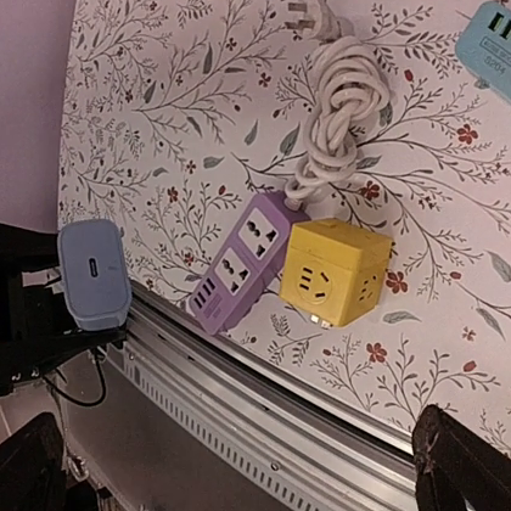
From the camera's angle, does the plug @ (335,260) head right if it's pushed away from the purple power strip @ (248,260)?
Yes
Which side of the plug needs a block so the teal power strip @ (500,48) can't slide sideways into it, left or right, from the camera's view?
Right
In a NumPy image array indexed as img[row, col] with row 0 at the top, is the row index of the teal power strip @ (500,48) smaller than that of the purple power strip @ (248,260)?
Yes
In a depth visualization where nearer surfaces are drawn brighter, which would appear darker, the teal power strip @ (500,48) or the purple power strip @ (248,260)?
The purple power strip
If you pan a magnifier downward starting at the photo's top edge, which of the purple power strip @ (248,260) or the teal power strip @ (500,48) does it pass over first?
The teal power strip
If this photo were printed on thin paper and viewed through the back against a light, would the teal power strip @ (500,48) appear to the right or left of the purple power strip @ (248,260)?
Left
